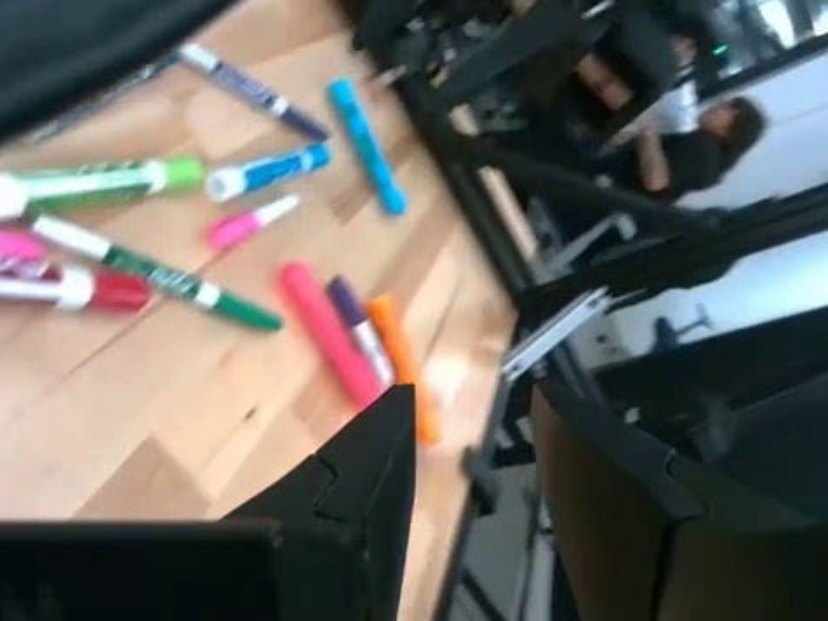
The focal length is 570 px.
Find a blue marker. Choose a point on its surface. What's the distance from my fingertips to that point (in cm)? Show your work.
Where the fingertips would meet: at (480, 412), depth ≈ 11.0 cm
Blue marker: at (341, 93), depth ≈ 47.4 cm
Forward = object depth - fingertip depth = 47.4 - 11.0 = 36.4 cm
Right of the fingertips ≈ -8.3 cm
Down from the fingertips ≈ -20.5 cm
Total distance = √(forward² + right² + down²) = √(36.4² + (-8.3)² + (-20.5)²) = 42.6 cm
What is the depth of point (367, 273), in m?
0.448
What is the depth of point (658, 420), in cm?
73.4
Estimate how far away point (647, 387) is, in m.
2.883
